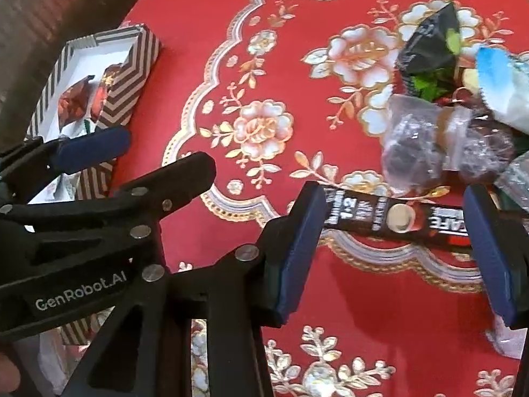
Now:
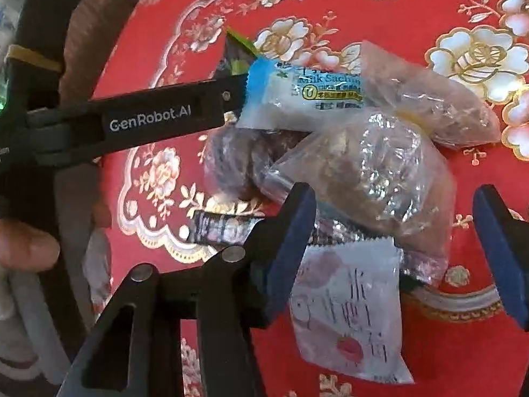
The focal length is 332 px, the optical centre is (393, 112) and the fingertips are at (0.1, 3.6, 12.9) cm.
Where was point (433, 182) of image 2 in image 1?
out of view
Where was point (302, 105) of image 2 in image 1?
out of view
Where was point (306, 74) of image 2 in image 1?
out of view
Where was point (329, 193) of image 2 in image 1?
out of view
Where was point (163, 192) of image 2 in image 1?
[260, 153]
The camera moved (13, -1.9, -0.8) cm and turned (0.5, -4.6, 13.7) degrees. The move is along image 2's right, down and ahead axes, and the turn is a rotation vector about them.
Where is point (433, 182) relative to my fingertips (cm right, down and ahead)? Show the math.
In image 1: out of view, so can't triangulate
Depth by eye ≈ 13.1 cm
Right of the camera = (x - centre x) * depth / focal length = (433 - 393) * 13.1 / 332 = 1.6 cm
Down from the camera = (y - centre y) * depth / focal length = (182 - 112) * 13.1 / 332 = 2.8 cm
From the fingertips = (right, down, depth) - fingertips = (1.6, 2.8, 13.1) - (0.1, 3.6, 12.9) = (1.5, -0.8, 0.2) cm
Would the fingertips close on that exact spot? yes
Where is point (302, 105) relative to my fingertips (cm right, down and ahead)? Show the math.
In image 1: out of view, so can't triangulate
Depth by eye ≈ 16.0 cm
Right of the camera = (x - centre x) * depth / focal length = (302 - 393) * 16.0 / 332 = -4.4 cm
Down from the camera = (y - centre y) * depth / focal length = (105 - 112) * 16.0 / 332 = -0.3 cm
From the fingertips = (right, down, depth) - fingertips = (-4.4, -0.3, 16.0) - (0.1, 3.6, 12.9) = (-4.5, -3.9, 3.1) cm
Would the fingertips close on that exact spot? no
